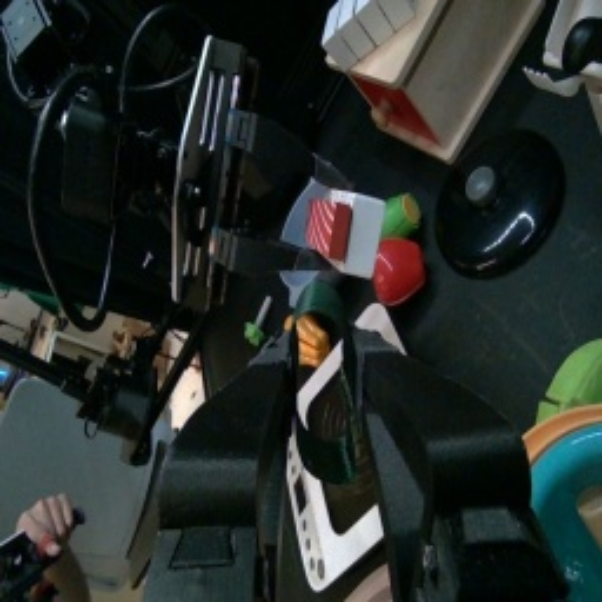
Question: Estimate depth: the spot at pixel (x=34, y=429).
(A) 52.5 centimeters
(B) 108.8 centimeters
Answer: B

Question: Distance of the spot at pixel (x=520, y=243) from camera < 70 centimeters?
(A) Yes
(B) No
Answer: A

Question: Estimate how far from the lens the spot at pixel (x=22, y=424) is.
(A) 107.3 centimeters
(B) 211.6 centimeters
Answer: A

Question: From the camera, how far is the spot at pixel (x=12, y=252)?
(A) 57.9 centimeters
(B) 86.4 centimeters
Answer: B

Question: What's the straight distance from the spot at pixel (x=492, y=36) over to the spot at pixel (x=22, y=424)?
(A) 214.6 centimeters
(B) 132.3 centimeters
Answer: B

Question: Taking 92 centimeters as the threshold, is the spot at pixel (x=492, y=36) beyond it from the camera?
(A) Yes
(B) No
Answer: B

